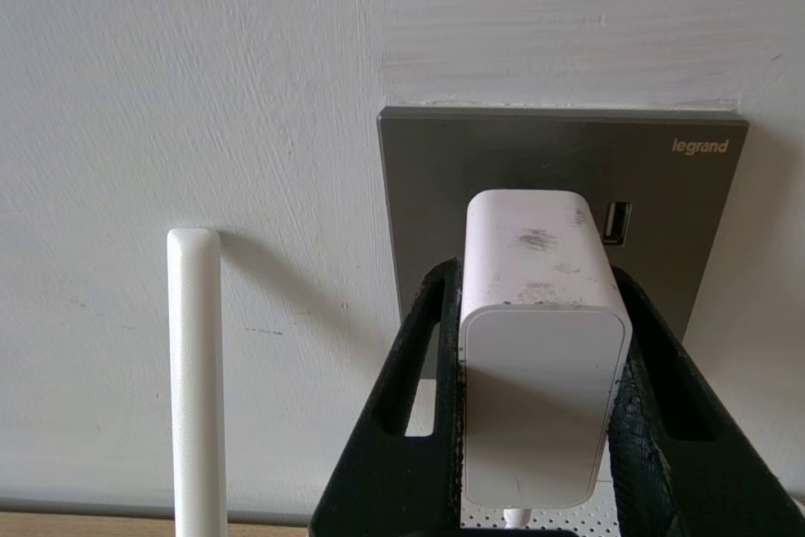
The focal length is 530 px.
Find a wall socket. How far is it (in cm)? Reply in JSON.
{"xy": [663, 186], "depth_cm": 13.4}
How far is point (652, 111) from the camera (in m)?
0.129
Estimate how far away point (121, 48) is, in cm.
13.2
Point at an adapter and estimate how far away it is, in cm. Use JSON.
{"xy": [540, 325], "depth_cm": 9.4}
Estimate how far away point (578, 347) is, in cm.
9.6
